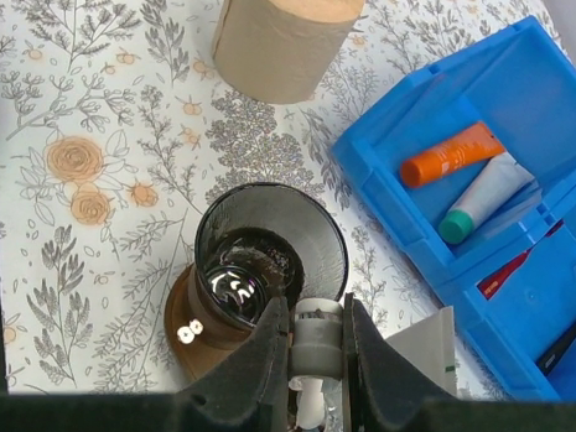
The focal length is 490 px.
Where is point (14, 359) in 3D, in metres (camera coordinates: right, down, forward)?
(-0.174, 0.092, 0.315)

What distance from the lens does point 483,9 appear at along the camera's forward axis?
2.132 feet

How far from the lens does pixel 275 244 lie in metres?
0.305

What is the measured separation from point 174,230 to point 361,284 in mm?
162

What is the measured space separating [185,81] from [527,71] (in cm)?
33.8

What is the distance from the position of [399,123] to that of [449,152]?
0.062m

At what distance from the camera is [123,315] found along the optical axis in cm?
34.7

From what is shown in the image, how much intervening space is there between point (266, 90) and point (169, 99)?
8.6 centimetres

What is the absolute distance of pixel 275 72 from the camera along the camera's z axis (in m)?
0.427

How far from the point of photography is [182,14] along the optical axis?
47.3 centimetres

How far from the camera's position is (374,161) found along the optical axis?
1.328 ft

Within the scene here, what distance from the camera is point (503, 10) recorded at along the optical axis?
2.183 feet

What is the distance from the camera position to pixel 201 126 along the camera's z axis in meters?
0.430

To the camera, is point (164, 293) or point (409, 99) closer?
point (164, 293)

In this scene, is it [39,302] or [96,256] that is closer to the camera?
[39,302]

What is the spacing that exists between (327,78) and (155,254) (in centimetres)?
25.5

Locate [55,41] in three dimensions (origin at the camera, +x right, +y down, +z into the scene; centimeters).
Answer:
(-18.9, -14.1, 41.8)

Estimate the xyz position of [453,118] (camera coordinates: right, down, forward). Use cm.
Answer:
(18.5, -10.8, 53.5)

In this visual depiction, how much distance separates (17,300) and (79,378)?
0.066 meters

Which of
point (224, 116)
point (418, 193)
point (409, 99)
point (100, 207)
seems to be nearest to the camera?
point (100, 207)

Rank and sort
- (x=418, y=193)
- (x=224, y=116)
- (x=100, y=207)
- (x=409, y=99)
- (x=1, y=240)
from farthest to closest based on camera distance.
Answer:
1. (x=418, y=193)
2. (x=224, y=116)
3. (x=409, y=99)
4. (x=100, y=207)
5. (x=1, y=240)

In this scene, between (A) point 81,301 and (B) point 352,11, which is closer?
(A) point 81,301

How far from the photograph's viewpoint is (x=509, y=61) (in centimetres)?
49.5
